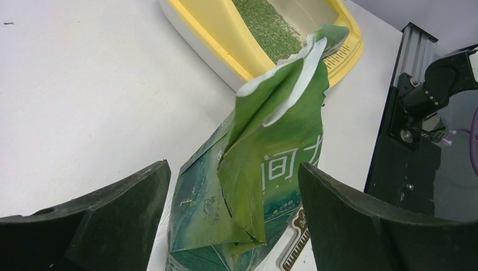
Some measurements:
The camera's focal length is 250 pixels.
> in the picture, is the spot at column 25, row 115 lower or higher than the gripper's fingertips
higher
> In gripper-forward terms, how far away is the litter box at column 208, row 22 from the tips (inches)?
10.5
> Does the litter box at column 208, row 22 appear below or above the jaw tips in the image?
above
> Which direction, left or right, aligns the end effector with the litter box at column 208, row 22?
left
